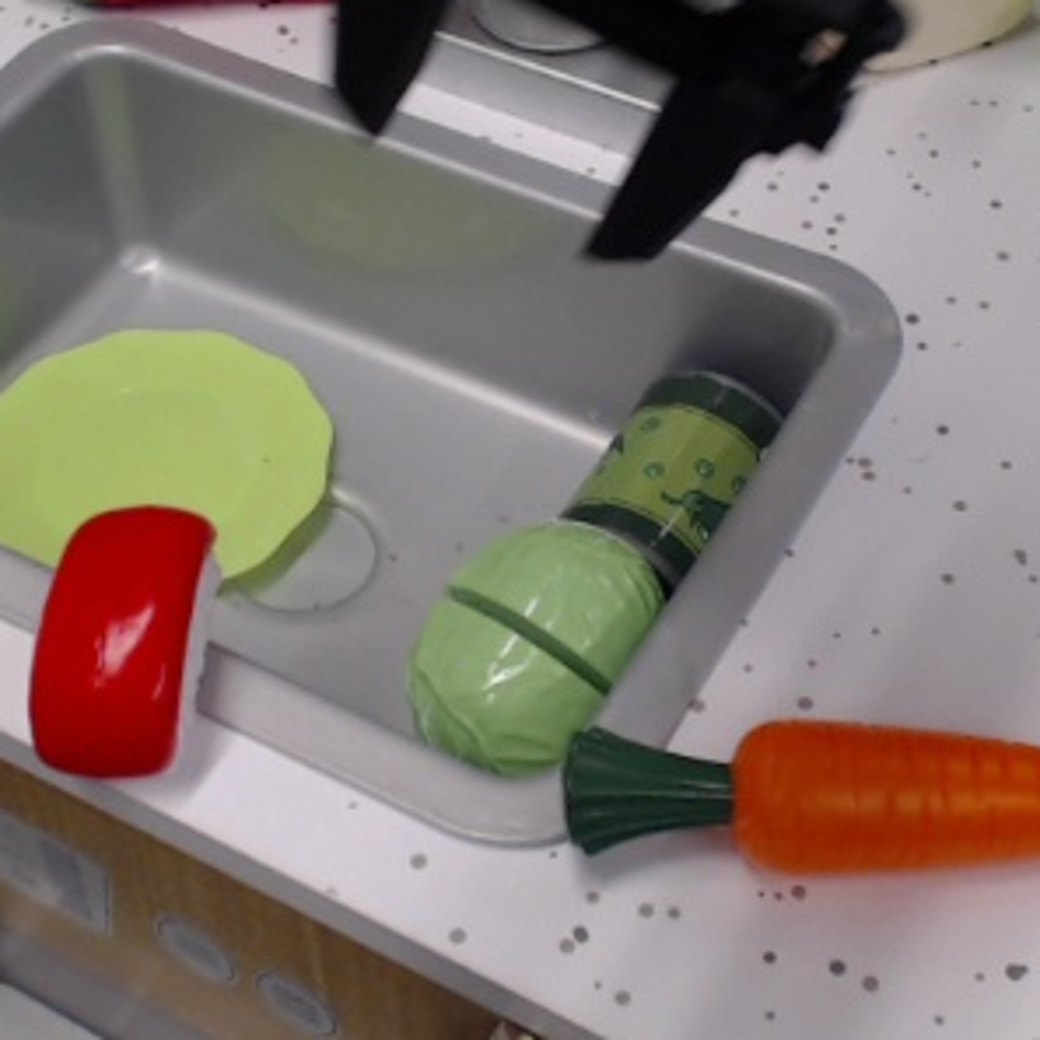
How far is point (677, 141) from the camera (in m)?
0.350
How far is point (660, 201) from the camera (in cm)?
36.2
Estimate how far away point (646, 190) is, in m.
0.361
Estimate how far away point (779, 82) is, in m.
0.341
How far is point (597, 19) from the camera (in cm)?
35.1
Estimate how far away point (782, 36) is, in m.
0.342
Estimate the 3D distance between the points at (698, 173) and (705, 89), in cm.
1.8
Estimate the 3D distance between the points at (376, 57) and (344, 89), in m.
0.012
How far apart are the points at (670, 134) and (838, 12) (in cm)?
3.5
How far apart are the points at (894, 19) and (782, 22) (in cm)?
1.9
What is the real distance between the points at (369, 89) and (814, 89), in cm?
7.8
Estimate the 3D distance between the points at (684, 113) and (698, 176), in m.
0.013
